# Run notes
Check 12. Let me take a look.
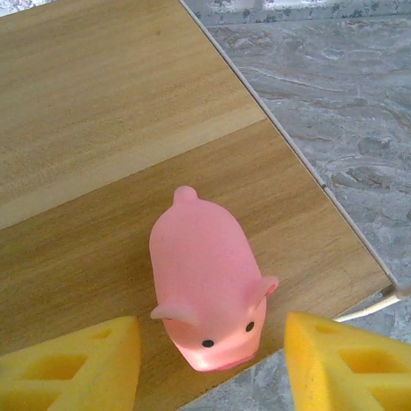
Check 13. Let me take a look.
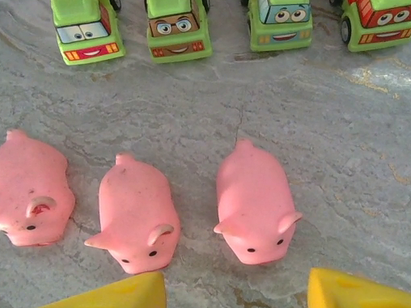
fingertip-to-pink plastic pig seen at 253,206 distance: 33 mm
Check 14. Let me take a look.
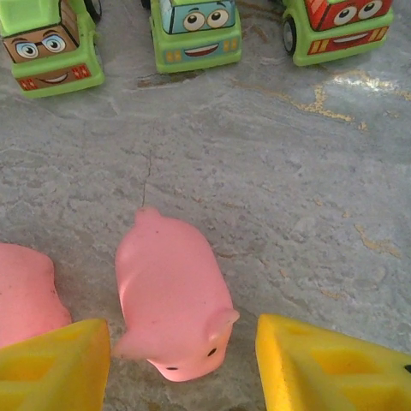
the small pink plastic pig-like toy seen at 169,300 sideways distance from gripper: Left by 3 mm
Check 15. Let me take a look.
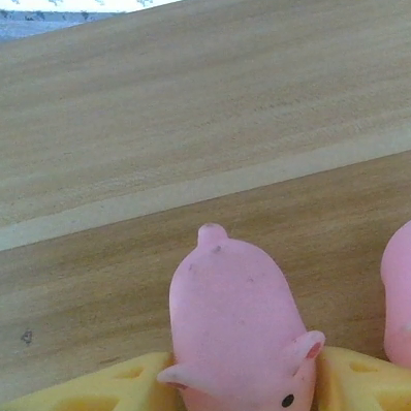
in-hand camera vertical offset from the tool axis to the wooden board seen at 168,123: Up by 39 mm
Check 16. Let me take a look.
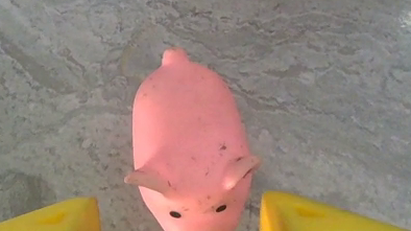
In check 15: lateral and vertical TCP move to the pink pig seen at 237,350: Left by 2 mm and up by 18 mm
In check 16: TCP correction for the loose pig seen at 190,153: Right by 3 mm and up by 8 mm
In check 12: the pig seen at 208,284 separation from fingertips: 22 mm
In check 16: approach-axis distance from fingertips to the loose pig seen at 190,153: 11 mm
